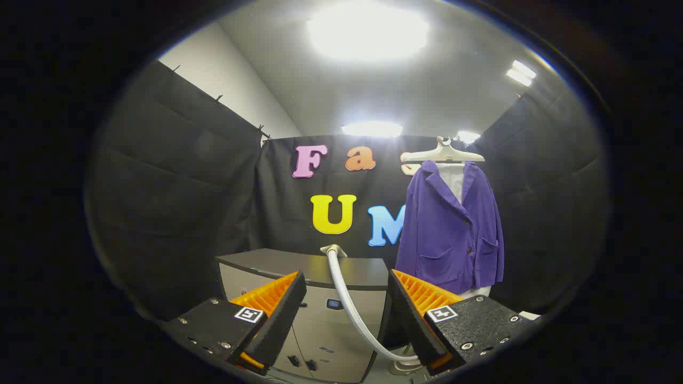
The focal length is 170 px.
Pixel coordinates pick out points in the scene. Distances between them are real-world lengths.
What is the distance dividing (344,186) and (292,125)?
1.90 m

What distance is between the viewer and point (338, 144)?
1.32 meters

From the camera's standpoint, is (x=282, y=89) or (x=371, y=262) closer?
(x=371, y=262)

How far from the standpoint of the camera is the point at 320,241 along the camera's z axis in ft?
3.58

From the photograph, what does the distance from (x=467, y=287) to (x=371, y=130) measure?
310.5cm

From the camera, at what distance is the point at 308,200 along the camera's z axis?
1.17 m

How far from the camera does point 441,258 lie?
1.600ft

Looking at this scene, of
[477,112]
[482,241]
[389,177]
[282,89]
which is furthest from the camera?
[477,112]

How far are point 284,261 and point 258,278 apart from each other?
0.14 meters

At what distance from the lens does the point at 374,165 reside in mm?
1267

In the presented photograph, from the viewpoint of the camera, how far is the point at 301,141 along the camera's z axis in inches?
52.41

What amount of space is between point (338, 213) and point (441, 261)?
30.48 inches

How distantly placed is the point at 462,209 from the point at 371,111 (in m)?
2.54

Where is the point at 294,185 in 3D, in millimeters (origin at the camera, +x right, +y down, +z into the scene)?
(-370, -112, 1204)

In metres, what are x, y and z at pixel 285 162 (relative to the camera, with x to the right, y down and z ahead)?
(-0.465, -0.323, 1.262)

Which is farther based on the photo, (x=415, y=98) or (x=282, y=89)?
(x=415, y=98)

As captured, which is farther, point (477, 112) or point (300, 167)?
point (477, 112)

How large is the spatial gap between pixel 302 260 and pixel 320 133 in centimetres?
299.3

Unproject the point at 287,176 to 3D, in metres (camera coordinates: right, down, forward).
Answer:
(-0.432, -0.187, 1.223)

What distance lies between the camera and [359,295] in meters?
0.34

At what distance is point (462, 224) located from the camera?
0.50m

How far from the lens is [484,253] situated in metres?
0.43

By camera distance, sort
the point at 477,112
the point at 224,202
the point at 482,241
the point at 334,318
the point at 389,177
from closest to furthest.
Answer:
the point at 334,318 < the point at 482,241 < the point at 224,202 < the point at 389,177 < the point at 477,112
